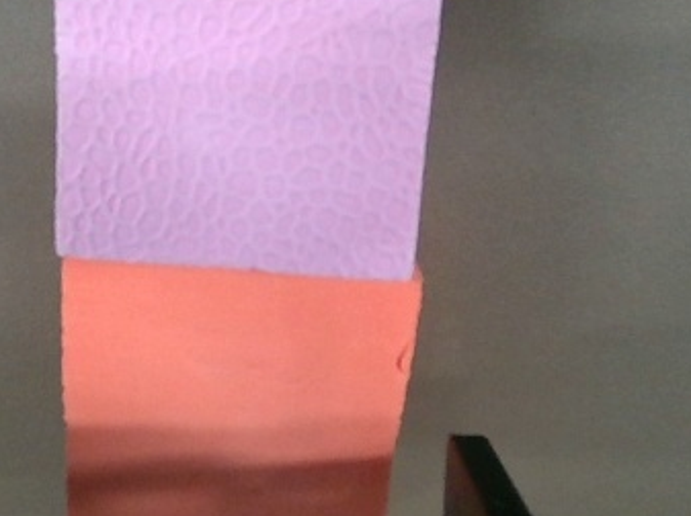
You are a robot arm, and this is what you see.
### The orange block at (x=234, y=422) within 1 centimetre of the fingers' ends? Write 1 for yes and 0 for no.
0

